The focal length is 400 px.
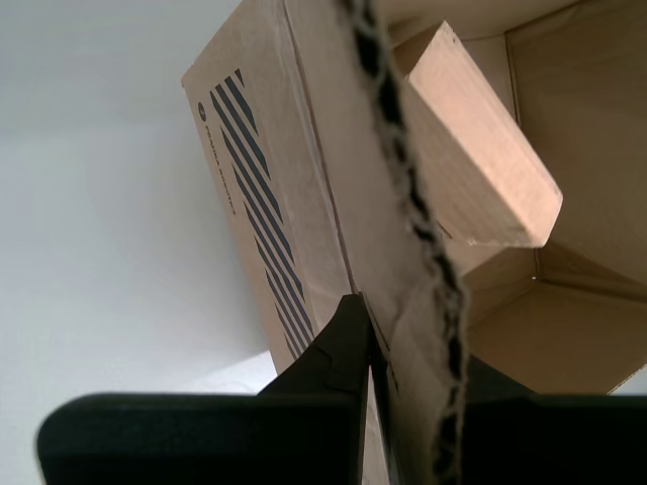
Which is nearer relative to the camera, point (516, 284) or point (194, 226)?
point (194, 226)

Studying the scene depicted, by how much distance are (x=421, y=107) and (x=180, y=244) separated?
0.126 meters

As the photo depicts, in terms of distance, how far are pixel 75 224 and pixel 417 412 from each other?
15.9 cm

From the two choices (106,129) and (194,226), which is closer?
(106,129)

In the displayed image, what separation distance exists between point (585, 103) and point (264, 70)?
226 millimetres

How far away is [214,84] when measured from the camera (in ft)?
0.473

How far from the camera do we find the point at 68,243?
163mm

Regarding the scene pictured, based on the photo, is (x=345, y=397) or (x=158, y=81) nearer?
(x=345, y=397)

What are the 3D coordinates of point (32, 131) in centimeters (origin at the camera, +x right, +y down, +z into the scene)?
(-11.6, -4.6, 15.3)

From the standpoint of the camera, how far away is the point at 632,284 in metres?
0.255

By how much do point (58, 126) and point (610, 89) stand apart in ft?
0.934

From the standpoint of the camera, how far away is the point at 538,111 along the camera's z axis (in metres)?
0.264

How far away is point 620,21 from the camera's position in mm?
215

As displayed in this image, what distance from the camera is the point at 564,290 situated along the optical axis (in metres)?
0.289

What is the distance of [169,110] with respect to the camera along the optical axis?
0.581ft

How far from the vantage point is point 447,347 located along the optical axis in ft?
0.198

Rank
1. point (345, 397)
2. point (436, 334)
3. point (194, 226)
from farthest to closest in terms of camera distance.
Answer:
point (194, 226), point (436, 334), point (345, 397)

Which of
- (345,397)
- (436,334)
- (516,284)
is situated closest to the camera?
(345,397)

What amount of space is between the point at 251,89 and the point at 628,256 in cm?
25.8

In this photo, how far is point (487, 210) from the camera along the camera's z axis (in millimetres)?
214

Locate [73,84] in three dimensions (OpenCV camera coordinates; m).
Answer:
(-0.103, -0.066, 0.157)

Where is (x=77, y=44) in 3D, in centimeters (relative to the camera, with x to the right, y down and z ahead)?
(-10.1, -8.1, 15.6)

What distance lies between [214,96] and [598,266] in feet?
0.868
